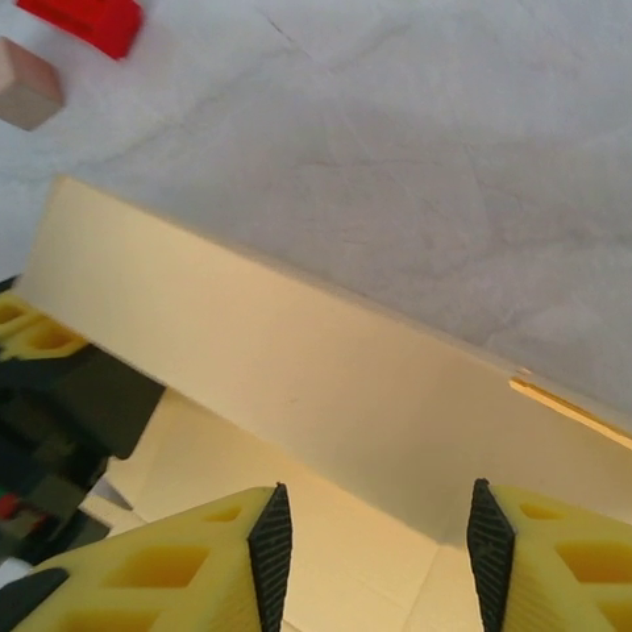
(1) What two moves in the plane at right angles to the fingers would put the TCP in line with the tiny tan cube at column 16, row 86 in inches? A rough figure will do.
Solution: Translate 7 in left and 2 in up.
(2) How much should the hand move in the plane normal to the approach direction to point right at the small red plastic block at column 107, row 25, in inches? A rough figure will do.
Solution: Go 5 in left and 4 in up.
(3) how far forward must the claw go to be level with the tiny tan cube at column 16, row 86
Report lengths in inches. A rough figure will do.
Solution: About 9 in, forward only.
